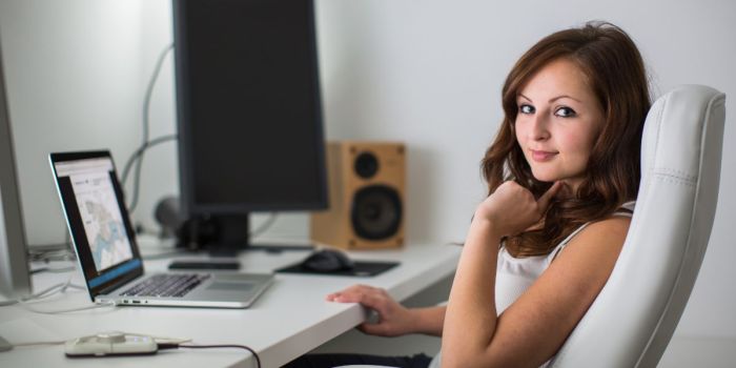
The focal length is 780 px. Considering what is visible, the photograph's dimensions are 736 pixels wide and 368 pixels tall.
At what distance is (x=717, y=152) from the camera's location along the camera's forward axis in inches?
38.9

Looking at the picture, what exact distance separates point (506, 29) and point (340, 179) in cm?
62

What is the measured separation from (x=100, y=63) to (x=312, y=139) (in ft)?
2.38

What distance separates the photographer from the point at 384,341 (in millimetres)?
1763

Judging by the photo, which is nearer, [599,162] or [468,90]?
[599,162]

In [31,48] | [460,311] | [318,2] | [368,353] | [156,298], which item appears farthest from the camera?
[318,2]

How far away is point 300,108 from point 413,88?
37 centimetres

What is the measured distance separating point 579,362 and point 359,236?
122 centimetres

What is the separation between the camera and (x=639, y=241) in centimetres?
96

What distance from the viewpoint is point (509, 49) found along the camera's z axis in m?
2.16

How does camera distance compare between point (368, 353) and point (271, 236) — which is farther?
point (271, 236)

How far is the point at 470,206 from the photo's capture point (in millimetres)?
2254

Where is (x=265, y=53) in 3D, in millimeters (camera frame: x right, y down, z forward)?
(-278, -356, 2111)

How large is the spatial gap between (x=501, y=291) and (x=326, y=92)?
1323mm

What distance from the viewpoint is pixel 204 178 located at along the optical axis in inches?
80.9

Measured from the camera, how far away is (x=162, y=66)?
258cm

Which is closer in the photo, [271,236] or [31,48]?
[31,48]

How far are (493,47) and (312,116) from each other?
21.4 inches

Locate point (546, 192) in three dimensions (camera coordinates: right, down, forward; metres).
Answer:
(0.30, 0.01, 1.30)

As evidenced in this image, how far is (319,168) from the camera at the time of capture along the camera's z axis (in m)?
2.13

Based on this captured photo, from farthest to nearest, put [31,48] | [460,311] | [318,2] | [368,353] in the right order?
[318,2], [31,48], [368,353], [460,311]

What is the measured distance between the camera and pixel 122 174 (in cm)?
244

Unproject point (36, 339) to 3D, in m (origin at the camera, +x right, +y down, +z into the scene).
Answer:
(-0.47, 0.22, 1.11)
